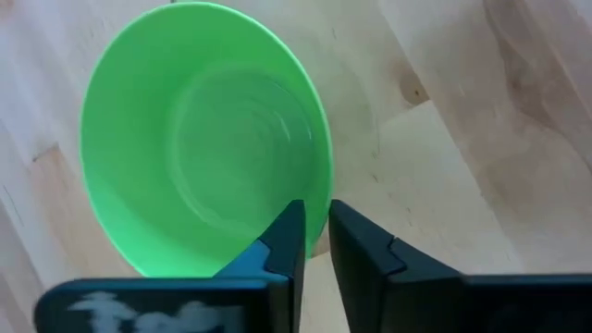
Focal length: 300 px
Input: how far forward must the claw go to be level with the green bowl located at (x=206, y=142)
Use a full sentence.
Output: Looking down the gripper's axis, the fingertips are behind the green bowl located at (x=206, y=142) by 5.1 cm.
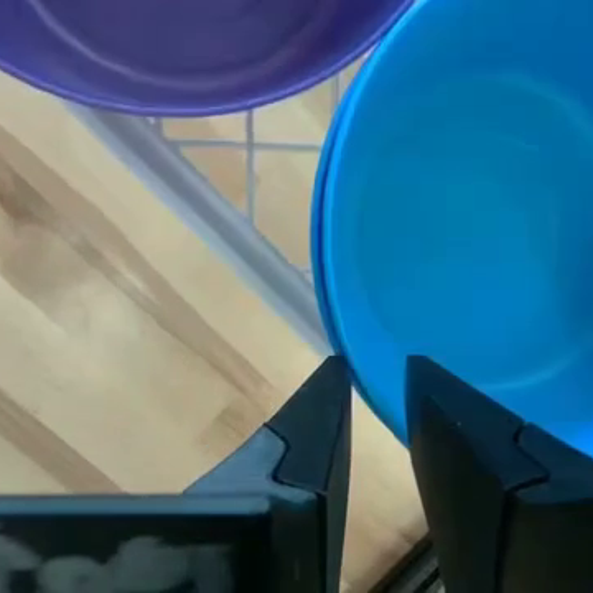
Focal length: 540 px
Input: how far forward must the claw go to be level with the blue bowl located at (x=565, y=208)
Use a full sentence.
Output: Looking down the gripper's axis, the fingertips are behind the blue bowl located at (x=565, y=208) by 5.5 cm.
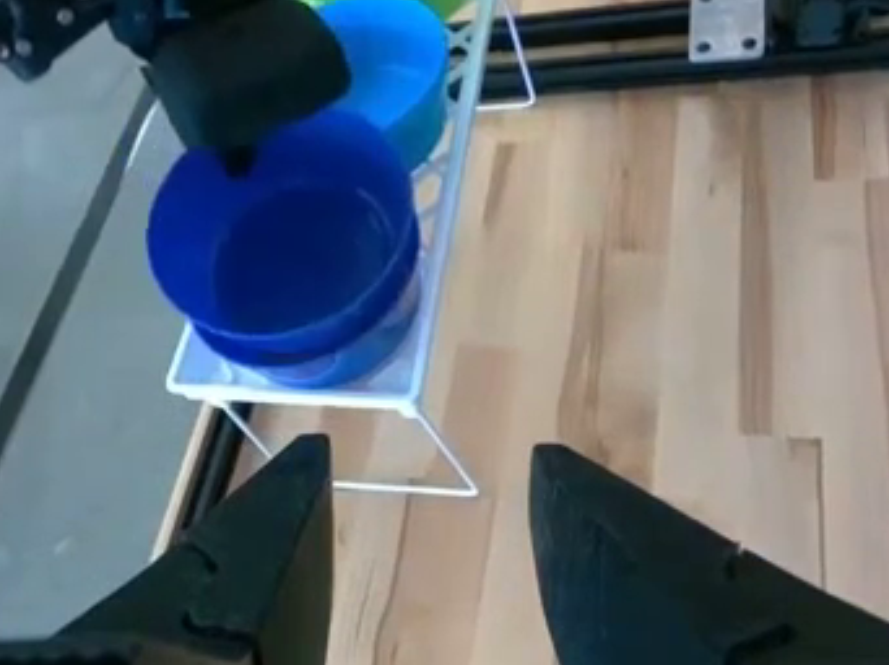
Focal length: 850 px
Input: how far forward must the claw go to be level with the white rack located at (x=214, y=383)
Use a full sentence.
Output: Looking down the gripper's axis, the fingertips are behind the white rack located at (x=214, y=383) by 29.2 cm.
